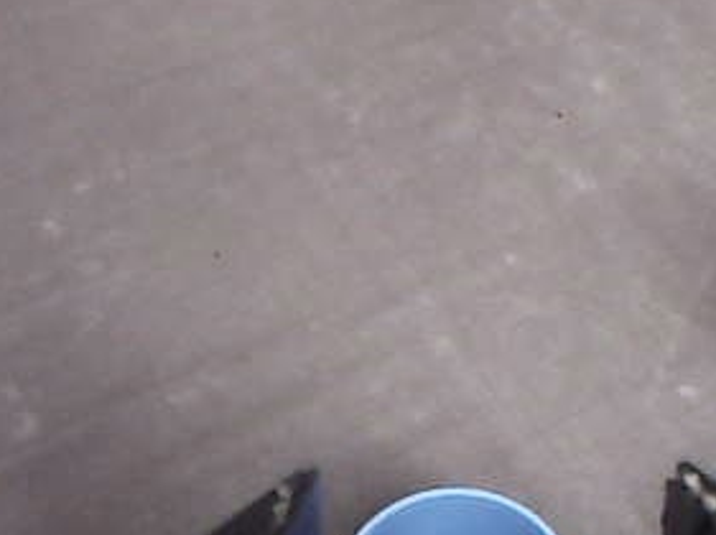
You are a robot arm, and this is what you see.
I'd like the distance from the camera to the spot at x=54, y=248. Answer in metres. Around 0.63 metres.
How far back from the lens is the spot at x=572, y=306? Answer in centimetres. About 60 centimetres from the camera.
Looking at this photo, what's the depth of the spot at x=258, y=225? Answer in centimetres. Close to 64 centimetres.
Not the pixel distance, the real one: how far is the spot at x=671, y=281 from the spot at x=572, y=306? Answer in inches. About 2 inches.
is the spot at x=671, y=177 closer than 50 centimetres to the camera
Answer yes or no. no
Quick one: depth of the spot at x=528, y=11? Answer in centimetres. 76 centimetres or so.
